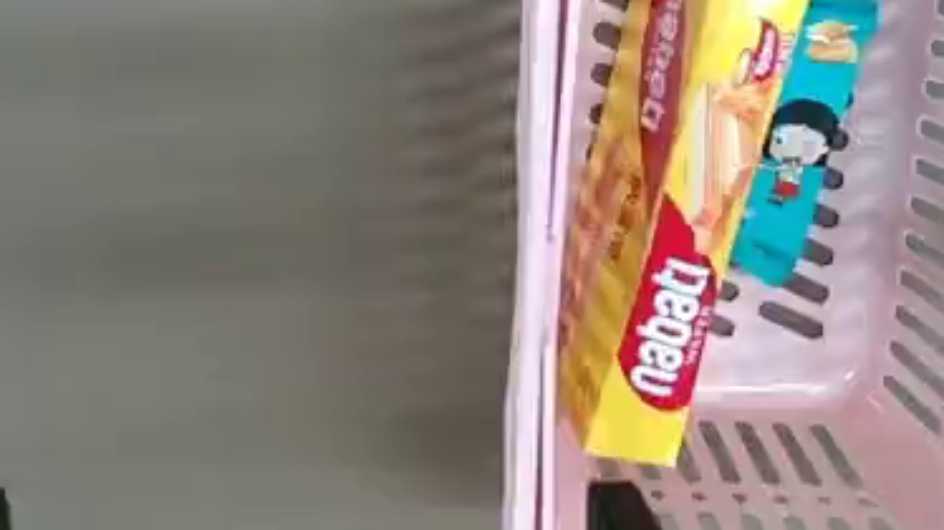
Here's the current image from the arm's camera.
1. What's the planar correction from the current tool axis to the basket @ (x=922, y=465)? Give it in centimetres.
Right by 23.8 centimetres, then down by 10.3 centimetres.
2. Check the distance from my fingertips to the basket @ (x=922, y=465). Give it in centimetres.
34.9 centimetres.
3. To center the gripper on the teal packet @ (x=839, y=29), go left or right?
Right.
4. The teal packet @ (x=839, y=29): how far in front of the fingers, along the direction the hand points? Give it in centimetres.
24.5 centimetres.
